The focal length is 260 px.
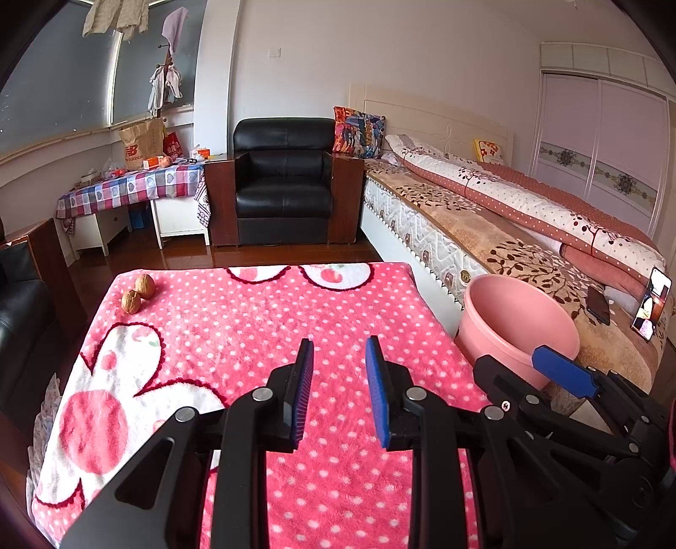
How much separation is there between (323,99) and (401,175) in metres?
1.058

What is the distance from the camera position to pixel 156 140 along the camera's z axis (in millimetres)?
1358

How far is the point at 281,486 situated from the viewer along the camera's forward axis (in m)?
0.158

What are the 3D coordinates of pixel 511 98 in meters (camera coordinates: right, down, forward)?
(1.814, -1.898, 1.789)

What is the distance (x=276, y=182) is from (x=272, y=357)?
1.449m

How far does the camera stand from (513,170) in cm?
174.4

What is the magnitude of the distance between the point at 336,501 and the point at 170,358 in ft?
0.780

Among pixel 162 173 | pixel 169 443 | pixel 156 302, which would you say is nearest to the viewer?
pixel 169 443

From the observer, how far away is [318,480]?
0.167m

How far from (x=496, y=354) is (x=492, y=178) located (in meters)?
0.897

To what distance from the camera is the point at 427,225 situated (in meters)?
0.867

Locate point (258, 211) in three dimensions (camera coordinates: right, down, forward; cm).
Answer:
(-45.7, -37.9, 139.1)

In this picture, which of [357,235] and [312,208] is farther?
[357,235]

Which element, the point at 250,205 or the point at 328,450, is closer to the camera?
the point at 328,450

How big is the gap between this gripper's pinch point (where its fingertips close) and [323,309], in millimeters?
228

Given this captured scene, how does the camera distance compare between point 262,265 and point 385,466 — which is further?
point 262,265

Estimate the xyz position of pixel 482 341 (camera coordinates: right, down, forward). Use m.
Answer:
(0.191, 0.084, 0.304)

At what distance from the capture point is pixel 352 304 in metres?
0.373

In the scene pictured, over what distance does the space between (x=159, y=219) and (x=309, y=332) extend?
1606 millimetres

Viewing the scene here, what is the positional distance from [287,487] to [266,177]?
1759mm

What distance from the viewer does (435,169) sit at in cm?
117.4

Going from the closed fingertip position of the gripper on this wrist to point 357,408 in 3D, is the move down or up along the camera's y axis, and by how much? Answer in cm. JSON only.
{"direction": "down", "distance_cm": 9.4}

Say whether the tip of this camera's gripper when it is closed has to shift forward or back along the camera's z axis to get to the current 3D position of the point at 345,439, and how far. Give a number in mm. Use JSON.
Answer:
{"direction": "forward", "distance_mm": 73}

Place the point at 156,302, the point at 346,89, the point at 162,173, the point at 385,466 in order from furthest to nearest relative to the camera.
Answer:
1. the point at 346,89
2. the point at 162,173
3. the point at 156,302
4. the point at 385,466

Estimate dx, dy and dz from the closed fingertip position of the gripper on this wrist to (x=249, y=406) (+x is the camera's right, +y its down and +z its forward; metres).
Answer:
(-0.027, 0.004, -0.063)

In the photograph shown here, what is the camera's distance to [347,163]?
136.6cm

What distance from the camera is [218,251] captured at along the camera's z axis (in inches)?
58.48
